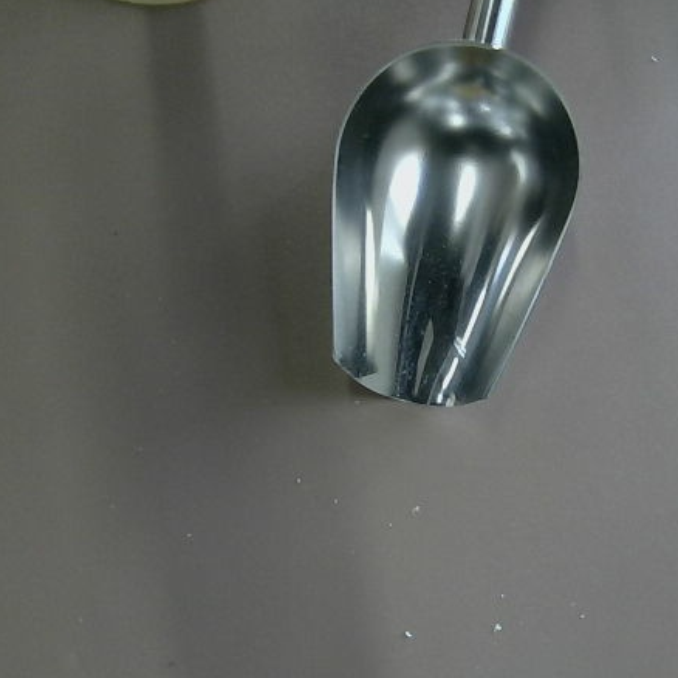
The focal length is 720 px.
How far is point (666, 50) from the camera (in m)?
0.322
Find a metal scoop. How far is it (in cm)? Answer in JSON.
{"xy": [457, 167], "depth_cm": 29.4}
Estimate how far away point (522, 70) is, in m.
0.272
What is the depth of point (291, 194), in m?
0.322
